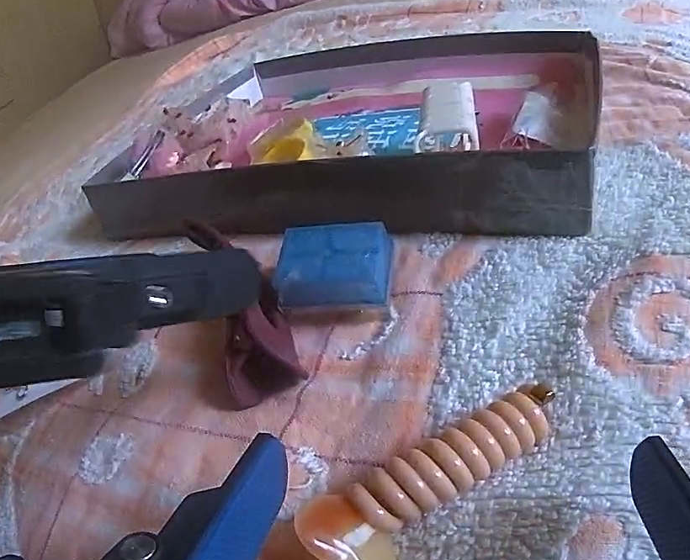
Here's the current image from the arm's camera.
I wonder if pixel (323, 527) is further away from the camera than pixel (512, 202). no
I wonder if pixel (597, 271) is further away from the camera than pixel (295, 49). no
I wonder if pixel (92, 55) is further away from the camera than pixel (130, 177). yes
